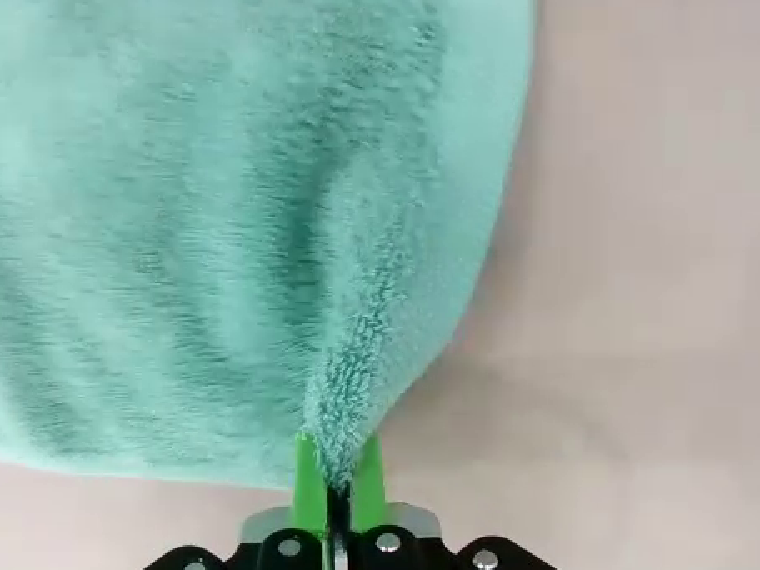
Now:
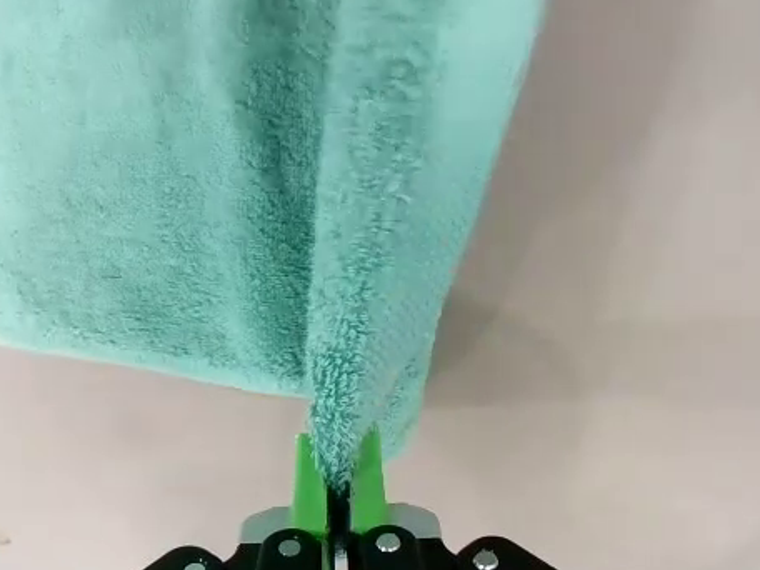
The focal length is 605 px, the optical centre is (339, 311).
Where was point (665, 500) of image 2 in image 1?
out of view
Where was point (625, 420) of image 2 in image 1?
[425, 495]
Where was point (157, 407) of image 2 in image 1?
out of view
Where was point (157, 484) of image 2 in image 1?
out of view
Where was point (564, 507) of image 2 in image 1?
out of view
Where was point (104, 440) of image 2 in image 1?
out of view
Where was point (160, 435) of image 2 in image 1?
out of view
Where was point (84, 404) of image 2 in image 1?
out of view
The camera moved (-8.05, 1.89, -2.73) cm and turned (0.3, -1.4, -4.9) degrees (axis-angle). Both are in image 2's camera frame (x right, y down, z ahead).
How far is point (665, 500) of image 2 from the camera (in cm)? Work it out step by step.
Same point in image 1: out of view, so can't triangulate
Depth ≈ 21.2 cm
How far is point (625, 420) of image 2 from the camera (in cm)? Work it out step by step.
Same point in image 1: (425, 495)
Lens distortion: too large to triangulate
Depth ≈ 20.5 cm
